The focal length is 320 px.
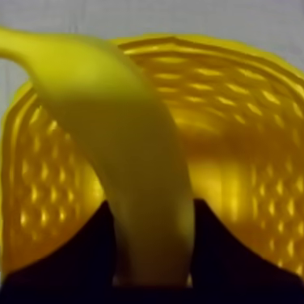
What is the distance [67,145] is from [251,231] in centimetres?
15.7

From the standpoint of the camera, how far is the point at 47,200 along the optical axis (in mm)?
197

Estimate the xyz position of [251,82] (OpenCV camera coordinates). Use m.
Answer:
(0.065, -0.046, 0.195)

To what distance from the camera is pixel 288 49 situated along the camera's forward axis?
27.8 cm

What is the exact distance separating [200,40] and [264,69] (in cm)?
4.4

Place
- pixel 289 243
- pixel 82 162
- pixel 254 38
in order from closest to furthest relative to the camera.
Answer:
pixel 289 243 → pixel 82 162 → pixel 254 38

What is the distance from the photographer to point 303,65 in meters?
0.28

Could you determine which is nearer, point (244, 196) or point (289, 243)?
point (289, 243)

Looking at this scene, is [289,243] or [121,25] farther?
[121,25]

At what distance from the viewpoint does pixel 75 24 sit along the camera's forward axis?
28.1 cm

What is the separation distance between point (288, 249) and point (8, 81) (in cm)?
27.6

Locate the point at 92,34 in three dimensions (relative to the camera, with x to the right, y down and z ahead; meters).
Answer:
(-0.057, -0.110, 0.279)

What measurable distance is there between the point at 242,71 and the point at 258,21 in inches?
5.25

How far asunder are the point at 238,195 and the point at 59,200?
142 millimetres

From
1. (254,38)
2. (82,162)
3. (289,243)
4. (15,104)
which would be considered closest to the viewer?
(15,104)

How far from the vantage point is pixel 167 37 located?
0.17 meters

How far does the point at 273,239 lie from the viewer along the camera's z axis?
0.685 ft

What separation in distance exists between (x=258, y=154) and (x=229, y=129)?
33mm

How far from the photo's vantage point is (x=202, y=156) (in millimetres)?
259

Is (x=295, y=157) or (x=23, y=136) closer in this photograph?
(x=23, y=136)

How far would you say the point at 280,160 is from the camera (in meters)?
0.21

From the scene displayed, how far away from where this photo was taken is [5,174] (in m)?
0.16

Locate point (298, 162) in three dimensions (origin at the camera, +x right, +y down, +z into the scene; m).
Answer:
(0.096, 0.007, 0.190)
